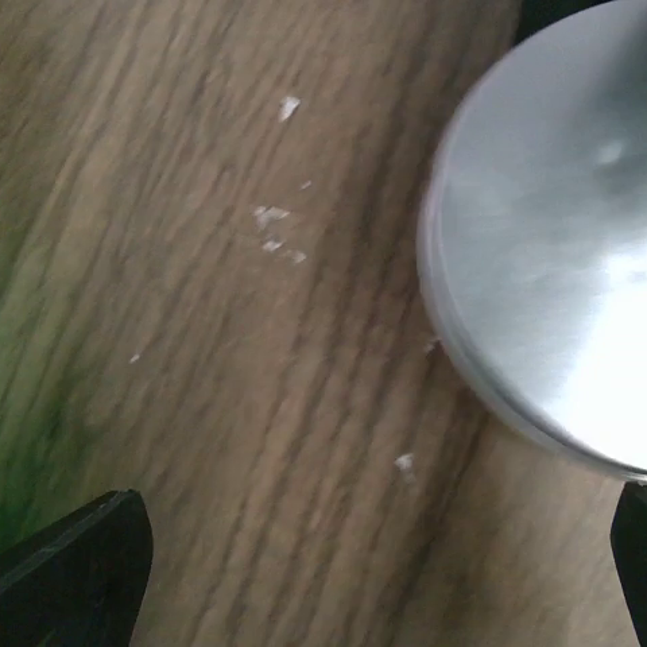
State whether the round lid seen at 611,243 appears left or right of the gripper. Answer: Hmm, right.
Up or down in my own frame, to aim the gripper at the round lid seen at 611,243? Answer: The gripper should go up.
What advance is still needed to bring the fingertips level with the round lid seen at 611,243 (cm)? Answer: Something like 1 cm.
